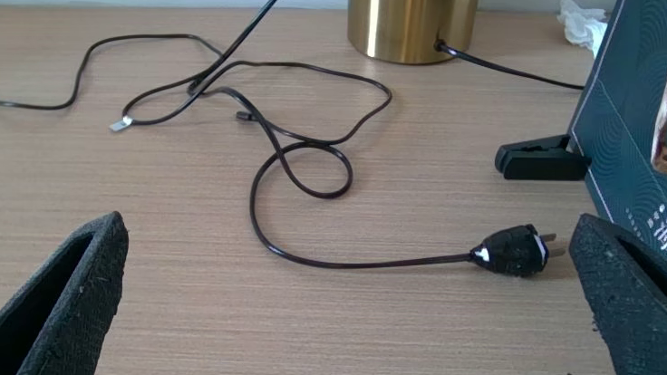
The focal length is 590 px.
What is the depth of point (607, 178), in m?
0.395
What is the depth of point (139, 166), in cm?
44.3
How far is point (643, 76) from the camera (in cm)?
35.1
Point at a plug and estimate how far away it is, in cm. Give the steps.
Pixel: (513, 254)
Opposite edges: (474, 263), (547, 244)
Size in pixels = √((547 − 474)² + (263 − 244)²) = 75 px
Actual size ≈ 4.6 cm
Depth = focal length × actual size ÷ size in pixels = 590 × 4.6 ÷ 75 = 36.2 cm
